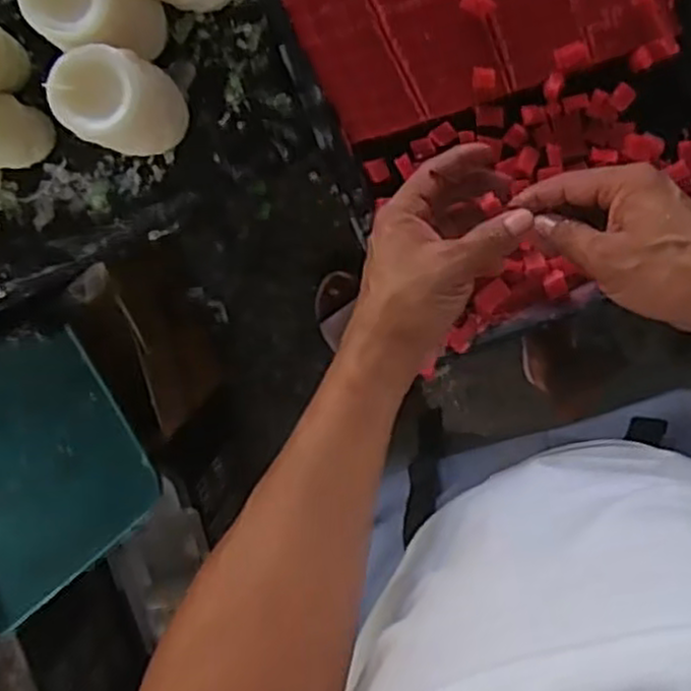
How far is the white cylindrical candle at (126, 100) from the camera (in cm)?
54.0
